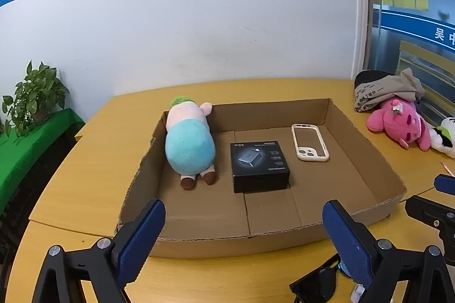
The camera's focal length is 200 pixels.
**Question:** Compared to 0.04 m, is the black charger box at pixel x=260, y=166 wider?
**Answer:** Yep

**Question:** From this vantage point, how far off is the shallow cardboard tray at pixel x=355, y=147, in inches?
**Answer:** Around 15.7 in.

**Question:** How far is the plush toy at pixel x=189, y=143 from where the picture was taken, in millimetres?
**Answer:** 359 mm from the camera.

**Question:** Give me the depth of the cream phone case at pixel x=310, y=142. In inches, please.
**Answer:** Maybe 18.6 in.

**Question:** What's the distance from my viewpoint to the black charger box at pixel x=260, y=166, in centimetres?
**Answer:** Roughly 35.9 cm from the viewpoint.

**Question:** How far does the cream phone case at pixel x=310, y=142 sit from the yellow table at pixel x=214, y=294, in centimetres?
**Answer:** About 38.6 cm apart.

